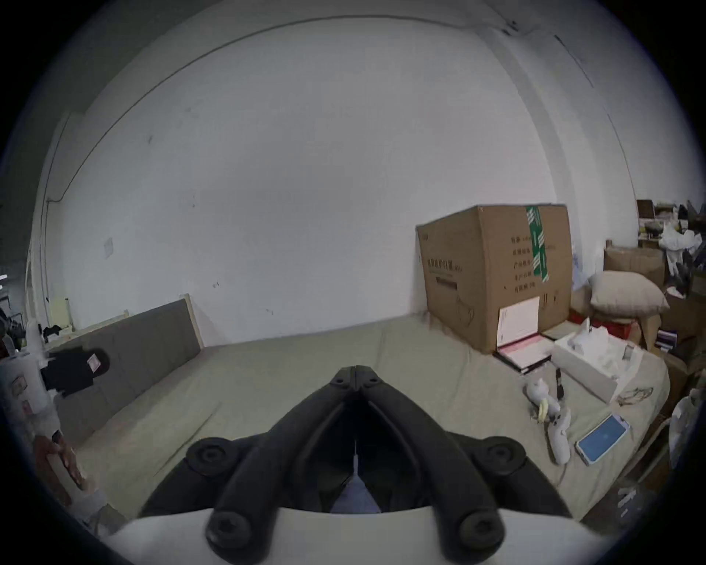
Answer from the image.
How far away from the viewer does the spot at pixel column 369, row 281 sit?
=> 1168 millimeters
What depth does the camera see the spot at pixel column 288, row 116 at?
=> 1004 millimeters
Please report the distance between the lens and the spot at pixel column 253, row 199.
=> 1079 millimeters
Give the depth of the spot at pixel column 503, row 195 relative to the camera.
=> 1071 millimeters
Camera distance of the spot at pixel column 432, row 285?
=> 1054 millimeters
